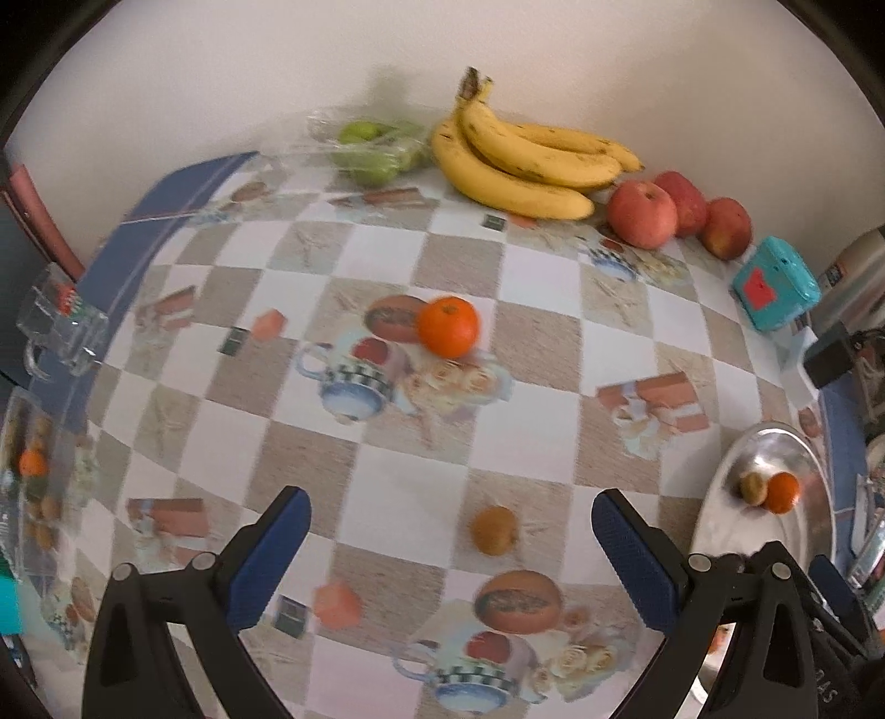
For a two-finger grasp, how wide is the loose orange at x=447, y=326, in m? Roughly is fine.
~0.04 m
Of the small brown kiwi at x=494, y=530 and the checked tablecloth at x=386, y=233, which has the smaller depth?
the small brown kiwi
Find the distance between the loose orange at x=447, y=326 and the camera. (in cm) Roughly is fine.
~20 cm
